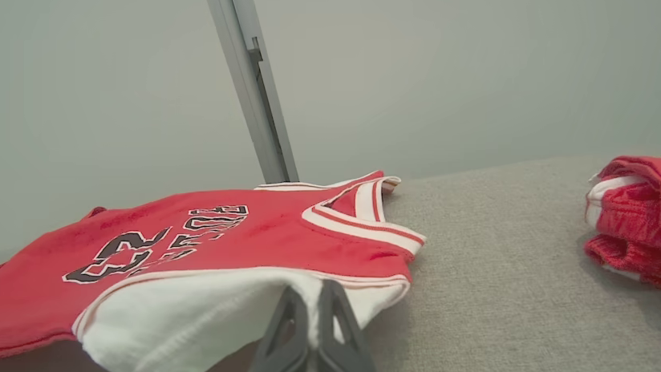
Prompt: Can you see whether the spot at pixel x=466, y=254 or the spot at pixel x=143, y=172 is farther from the camera?
Response: spot at pixel x=143, y=172

Prompt: How far away does the spot at pixel x=421, y=208 sit from the point where this was shot? Use centimeters. Digits only.
Response: 33.7

Prompt: I'd like to know how much farther the spot at pixel x=491, y=61 is than the spot at pixel x=502, y=312 from where the camera is. Use centimeters. Digits only.
Response: 43.5

Prompt: How far is it from the spot at pixel x=143, y=172 over to the spot at pixel x=79, y=133? Use centimeters. Digits only.
Response: 13.6

Prompt: Tell me how far into the scene the spot at pixel x=28, y=222 sits, measured from the camera. Use centimeters. Digits only.
Response: 83.5

